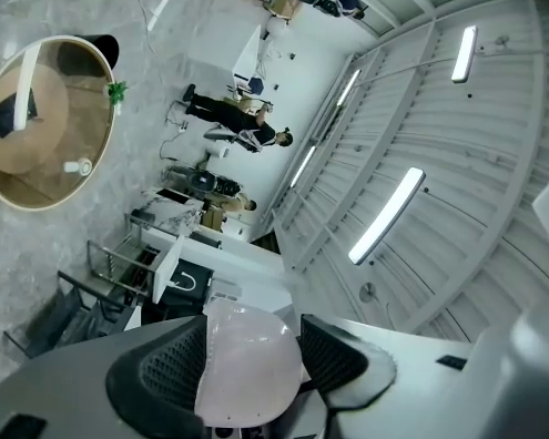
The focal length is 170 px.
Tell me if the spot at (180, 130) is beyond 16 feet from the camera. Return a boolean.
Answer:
false
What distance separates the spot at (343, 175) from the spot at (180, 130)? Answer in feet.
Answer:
Going straight from the spot at (343, 175) to the spot at (180, 130) covers 9.8 feet.
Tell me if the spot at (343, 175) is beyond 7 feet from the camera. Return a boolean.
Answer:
true
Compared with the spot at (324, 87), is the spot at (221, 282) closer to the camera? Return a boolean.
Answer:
true
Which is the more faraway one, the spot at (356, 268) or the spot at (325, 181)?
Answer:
Depth comparison of the spot at (356, 268) and the spot at (325, 181): the farther is the spot at (325, 181).
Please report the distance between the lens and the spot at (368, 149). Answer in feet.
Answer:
The distance between the camera and the spot at (368, 149) comes out to 9.2 feet.
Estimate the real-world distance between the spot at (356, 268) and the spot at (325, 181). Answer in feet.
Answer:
The 3D distance between the spot at (356, 268) and the spot at (325, 181) comes to 7.5 feet.
